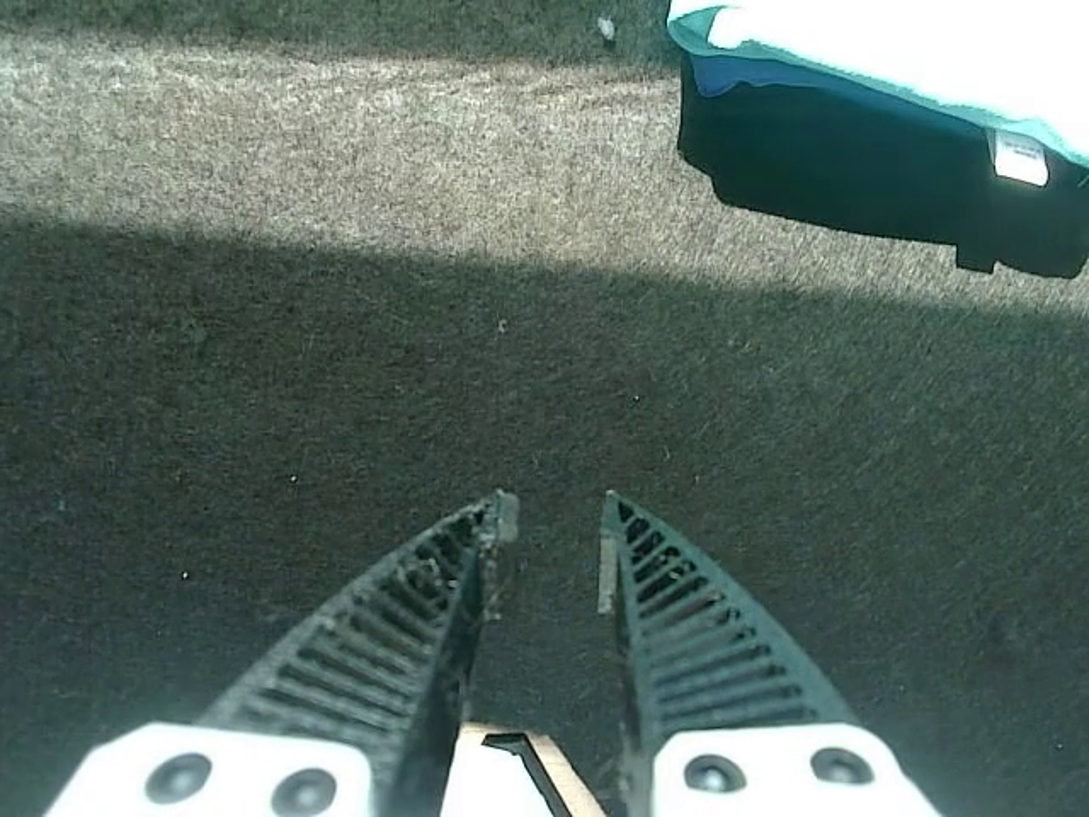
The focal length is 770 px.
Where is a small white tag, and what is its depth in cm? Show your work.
Location: (1020, 157)
Opposite edges: (993, 151), (1045, 164)
Apparent size = sqrt((1045 - 993)^2 + (164 - 151)^2) = 54 px
Real size ≈ 1.6 cm
Distance = focal length * real size / apparent size = 770 * 1.6 / 54 = 22.8 cm
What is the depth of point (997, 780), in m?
0.269
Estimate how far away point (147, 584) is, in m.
0.253
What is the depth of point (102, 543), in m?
0.252
